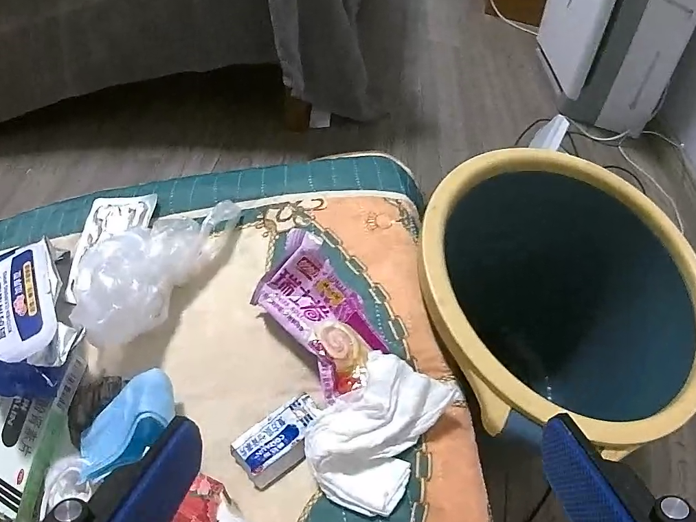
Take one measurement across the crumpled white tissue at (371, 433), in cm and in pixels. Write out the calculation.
Actual size ≈ 8.4 cm
Edges: (331, 500), (412, 368)
Apparent size = √((412 − 331)² + (500 − 368)²) = 155 px
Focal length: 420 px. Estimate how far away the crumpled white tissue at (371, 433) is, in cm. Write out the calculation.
Depth = focal length × actual size / apparent size = 420 × 8.4 / 155 = 22.8 cm
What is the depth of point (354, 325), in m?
0.248
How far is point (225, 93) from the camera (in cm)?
79.3
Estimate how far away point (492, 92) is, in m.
0.871
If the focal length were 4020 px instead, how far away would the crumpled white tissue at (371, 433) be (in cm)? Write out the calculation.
Depth = focal length × actual size / apparent size = 4020 × 8.4 / 155 = 217.9 cm
